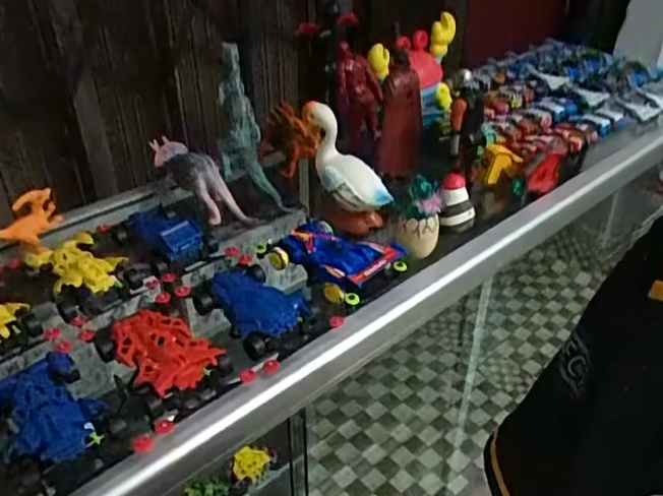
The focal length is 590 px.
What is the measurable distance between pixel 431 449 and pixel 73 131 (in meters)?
1.306

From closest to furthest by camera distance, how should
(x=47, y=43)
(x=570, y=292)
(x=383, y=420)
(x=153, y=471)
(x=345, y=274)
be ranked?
(x=153, y=471) → (x=345, y=274) → (x=47, y=43) → (x=383, y=420) → (x=570, y=292)

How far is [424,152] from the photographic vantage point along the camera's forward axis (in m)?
0.782

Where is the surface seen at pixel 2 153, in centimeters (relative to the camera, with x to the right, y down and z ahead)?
(-52.2, -14.9, 93.1)

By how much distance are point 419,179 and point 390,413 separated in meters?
1.326

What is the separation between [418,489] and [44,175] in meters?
1.229

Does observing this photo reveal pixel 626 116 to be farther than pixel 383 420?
No

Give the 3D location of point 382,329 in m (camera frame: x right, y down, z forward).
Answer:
(0.048, 0.077, 0.551)

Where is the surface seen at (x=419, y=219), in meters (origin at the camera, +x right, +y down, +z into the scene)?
(0.088, -0.029, 0.587)

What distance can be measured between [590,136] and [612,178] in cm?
10.9

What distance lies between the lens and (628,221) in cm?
237.0

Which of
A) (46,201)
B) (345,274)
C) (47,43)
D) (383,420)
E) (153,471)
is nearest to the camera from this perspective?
(153,471)

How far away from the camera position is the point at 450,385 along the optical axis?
1874 mm

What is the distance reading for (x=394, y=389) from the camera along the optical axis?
5.926 feet

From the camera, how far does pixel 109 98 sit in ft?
3.265

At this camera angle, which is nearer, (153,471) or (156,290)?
(153,471)

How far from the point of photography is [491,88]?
101.8 centimetres

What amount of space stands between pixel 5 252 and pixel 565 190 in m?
0.673

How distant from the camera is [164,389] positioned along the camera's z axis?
44.9 centimetres

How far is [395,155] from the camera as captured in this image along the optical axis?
2.396 feet

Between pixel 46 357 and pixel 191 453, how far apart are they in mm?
158

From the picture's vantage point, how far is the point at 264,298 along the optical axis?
0.537m

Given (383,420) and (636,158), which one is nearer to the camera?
(636,158)
